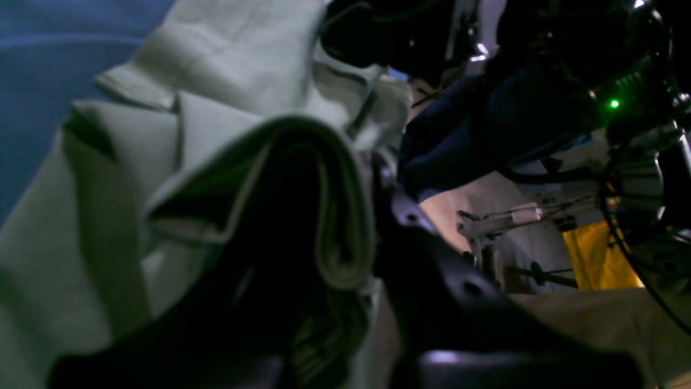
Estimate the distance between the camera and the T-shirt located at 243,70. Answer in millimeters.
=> 170
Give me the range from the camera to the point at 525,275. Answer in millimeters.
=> 2462
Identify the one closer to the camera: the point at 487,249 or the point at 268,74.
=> point at 268,74
